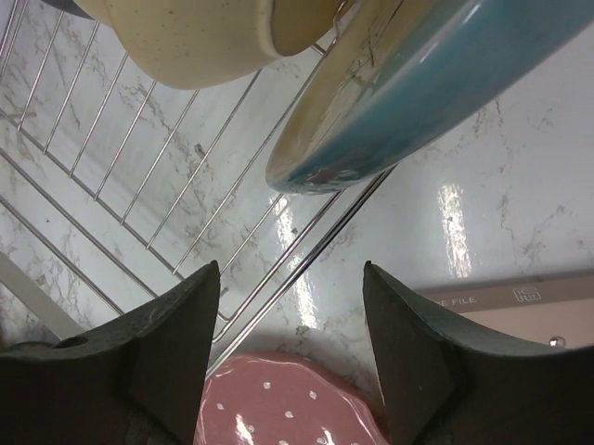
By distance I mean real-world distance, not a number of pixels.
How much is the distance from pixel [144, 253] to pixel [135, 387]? 271 mm
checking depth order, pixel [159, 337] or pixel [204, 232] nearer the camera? pixel [159, 337]
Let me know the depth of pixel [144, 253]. 321 mm
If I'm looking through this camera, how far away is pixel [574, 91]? 204 mm
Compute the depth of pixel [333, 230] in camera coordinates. 263 mm
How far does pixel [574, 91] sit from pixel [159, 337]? 247 mm
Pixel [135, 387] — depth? 70 mm
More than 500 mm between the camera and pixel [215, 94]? no
